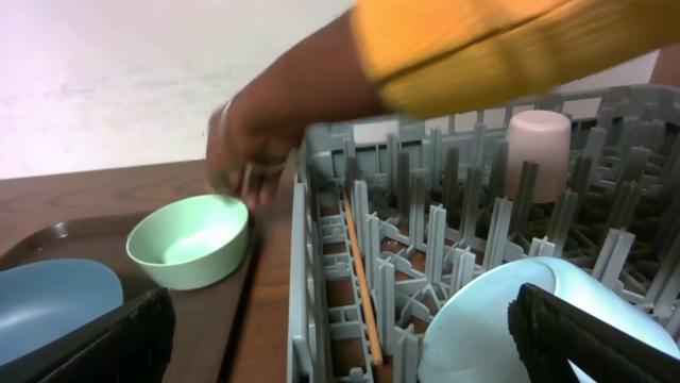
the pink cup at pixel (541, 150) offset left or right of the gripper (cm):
20 to the right
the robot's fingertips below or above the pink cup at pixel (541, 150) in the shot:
below
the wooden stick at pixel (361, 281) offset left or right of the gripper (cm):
2 to the right
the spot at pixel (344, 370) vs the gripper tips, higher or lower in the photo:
lower
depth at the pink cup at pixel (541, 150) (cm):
35
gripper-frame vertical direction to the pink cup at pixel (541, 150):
down
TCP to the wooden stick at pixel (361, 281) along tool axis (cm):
18
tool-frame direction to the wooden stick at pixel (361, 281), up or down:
down
